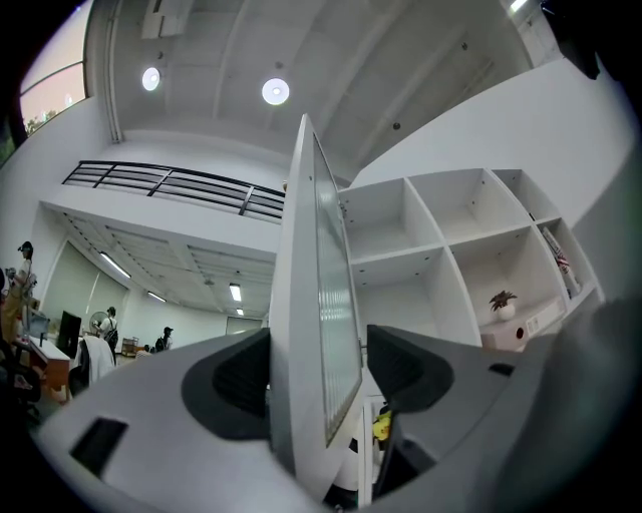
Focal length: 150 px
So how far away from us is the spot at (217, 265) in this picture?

Approximately 232.7 cm.

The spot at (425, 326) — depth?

45.8 cm, roughly.

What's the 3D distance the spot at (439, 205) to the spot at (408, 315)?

It comes to 52.8 cm.

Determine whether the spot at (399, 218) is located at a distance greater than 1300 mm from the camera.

No

